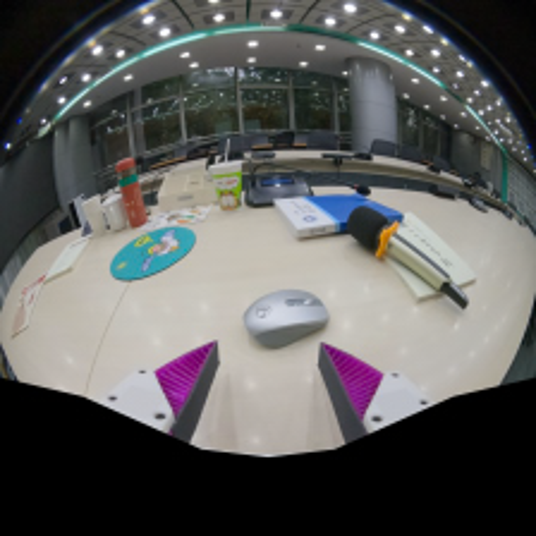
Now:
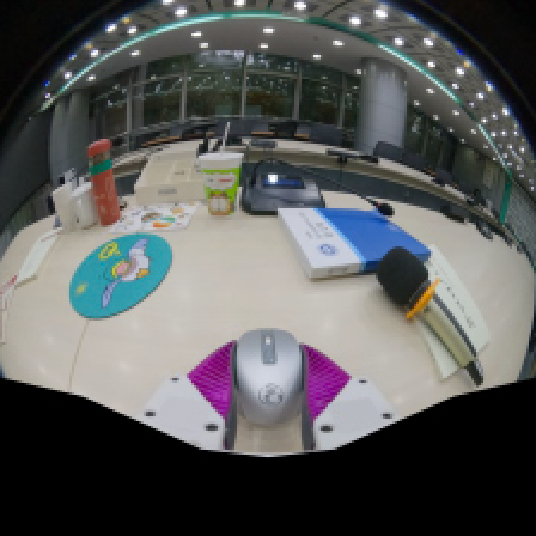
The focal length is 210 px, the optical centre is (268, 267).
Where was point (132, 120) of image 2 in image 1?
[135, 145]
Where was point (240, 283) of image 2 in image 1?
[246, 246]
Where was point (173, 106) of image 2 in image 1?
[173, 128]
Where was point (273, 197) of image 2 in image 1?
[271, 193]
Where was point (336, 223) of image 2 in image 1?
[319, 203]
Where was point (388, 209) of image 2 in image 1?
[365, 189]
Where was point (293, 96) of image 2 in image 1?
[288, 107]
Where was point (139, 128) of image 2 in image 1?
[143, 152]
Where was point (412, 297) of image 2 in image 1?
[376, 239]
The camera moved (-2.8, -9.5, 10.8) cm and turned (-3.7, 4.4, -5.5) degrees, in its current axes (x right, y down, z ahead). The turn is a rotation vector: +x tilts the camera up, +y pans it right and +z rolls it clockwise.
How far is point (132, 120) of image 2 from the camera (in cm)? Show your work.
Match in image 1: (135, 145)
Lens distortion: too large to triangulate
Depth by eye ≈ 313.6 cm
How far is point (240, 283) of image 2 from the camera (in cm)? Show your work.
Match in image 1: (246, 246)
Lens distortion: small
Without the rotation = (246, 246) rotated by (3.7, -4.4, 5.5) degrees = (232, 229)
Shift in y = 229 - 283 = -54 px
Pixels from centre = 229 - 267 = -38 px
Depth = (focal length · move down - pixels from centre · move ahead) / shift = (210 · (-9.5) - (-38) · 10.8) / (-54) = (-1995 - (-410.4)) / (-54) = -1584.6 / (-54) = 29.3 cm
